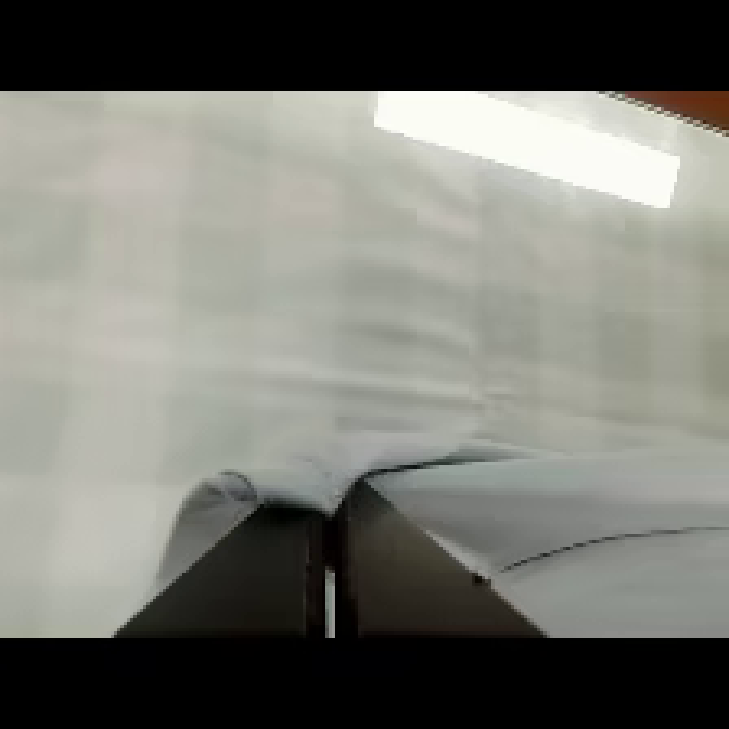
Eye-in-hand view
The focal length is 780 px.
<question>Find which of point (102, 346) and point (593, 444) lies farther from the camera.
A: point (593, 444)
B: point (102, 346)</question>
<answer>A</answer>
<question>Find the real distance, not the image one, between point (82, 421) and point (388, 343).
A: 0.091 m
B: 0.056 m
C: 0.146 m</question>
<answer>C</answer>
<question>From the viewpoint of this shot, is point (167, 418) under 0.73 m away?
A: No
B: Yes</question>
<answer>B</answer>
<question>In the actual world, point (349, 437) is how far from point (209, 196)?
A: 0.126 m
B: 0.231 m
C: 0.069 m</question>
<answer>A</answer>
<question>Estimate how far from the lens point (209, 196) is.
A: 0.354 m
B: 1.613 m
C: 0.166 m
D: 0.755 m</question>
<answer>A</answer>
